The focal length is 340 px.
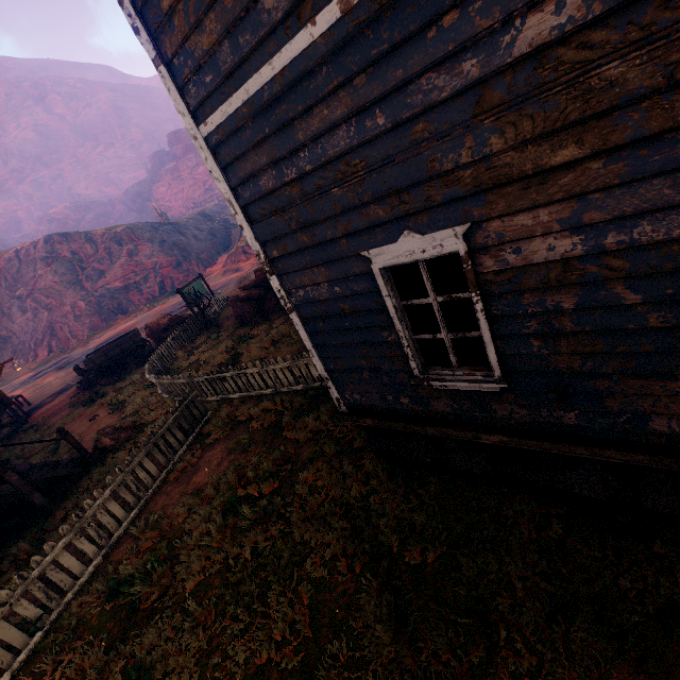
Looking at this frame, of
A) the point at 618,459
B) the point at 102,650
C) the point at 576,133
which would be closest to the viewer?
the point at 576,133

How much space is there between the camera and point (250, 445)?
7.51 metres

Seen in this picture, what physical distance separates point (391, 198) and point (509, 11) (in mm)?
1292

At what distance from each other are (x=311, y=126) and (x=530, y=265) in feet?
7.03

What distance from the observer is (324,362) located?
15.8 ft

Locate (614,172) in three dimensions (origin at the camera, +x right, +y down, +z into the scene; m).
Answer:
(1.67, -1.02, 2.07)

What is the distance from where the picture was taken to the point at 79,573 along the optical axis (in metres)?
5.91

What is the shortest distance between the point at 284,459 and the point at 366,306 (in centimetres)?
409

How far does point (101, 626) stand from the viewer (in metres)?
5.05

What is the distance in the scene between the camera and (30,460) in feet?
39.8

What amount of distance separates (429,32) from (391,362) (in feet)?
9.67

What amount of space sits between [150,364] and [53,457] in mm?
4186

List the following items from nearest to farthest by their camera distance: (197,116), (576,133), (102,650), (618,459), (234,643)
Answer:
(576,133) → (618,459) → (197,116) → (234,643) → (102,650)

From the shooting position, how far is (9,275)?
4594 cm

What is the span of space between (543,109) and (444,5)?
859mm

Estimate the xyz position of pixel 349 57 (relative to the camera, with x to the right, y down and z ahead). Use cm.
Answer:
(7, -205, 247)

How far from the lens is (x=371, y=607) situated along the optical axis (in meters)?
3.67

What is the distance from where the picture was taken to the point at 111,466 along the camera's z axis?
9078mm

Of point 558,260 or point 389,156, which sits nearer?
point 558,260

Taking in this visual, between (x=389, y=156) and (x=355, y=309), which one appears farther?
(x=355, y=309)

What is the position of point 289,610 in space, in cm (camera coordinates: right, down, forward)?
(-60, 324, 407)

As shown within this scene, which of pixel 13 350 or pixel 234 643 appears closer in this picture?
pixel 234 643

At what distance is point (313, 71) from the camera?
2.66 meters
